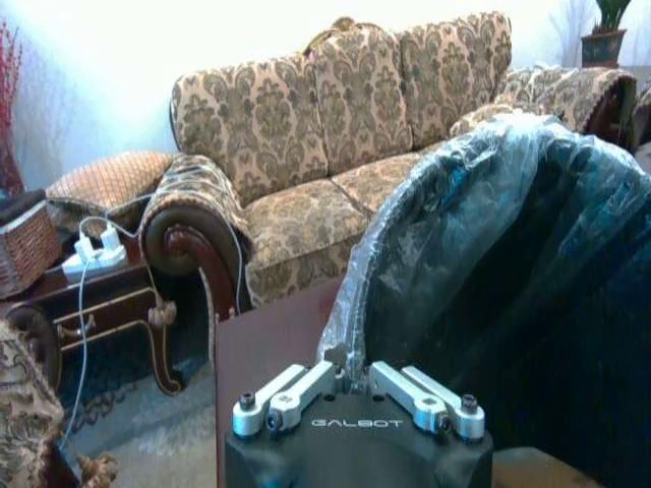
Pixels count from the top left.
Along the viewing direction, how far away is pixel <408, 84>?
a) 1.3 m b) 2.0 m
Answer: b)
Tell me the distance between pixel <191, 460> and pixel <25, 56>.
a) 1.7 m b) 1.0 m
Answer: a)
At what distance from the camera does pixel <103, 272> appear?
a) 1.3 m b) 0.2 m c) 0.3 m d) 0.6 m
Answer: a)
how far pixel <407, 112> from pixel <402, 70>
a) 0.1 m b) 0.2 m
Answer: b)
